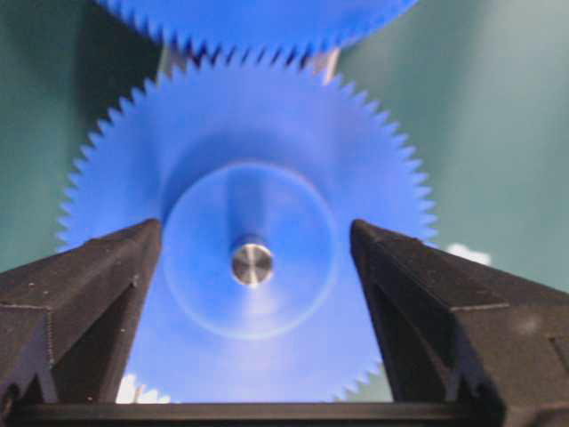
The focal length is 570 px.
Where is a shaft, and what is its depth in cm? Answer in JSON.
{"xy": [253, 263], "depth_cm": 16.1}
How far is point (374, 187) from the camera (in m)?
0.19
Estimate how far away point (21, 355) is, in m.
0.09
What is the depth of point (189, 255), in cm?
17.6
